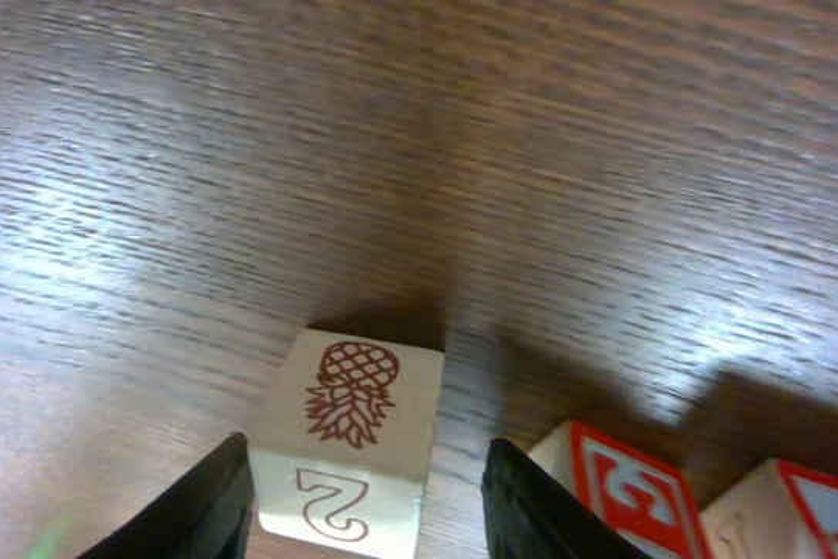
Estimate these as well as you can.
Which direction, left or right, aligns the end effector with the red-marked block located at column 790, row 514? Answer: right
